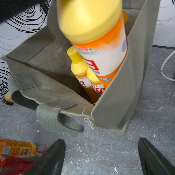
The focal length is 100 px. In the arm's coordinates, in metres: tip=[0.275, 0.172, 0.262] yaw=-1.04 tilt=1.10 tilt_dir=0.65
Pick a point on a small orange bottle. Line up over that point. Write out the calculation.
Small orange bottle: pixel (93, 30)
Where the gripper would land: (120, 155)
Error right in the picture ~ 0.008 m (measured parallel to the ground, though from here the point appears left of the landing spot)
Error up in the picture ~ 0.065 m
Picture right, in the arm's axes = (cos(yaw), sin(yaw)) = (cos(-1.04), sin(-1.04)) = (0.506, -0.862)
Picture up, in the arm's axes = (-sin(yaw), cos(yaw)) = (0.862, 0.506)
Move = error right * picture right + error up * picture up = 0.008 * (0.506, -0.862) + 0.065 * (0.862, 0.506) = (0.060, 0.026) m
Goal = tip + move = (0.275, 0.172) + (0.060, 0.026) = (0.335, 0.198) m
Distance to move = sqrt(0.060**2 + 0.026**2) = 0.065 m
Lined up already (within 0.02 m)? 0.065 >= 0.02, so no
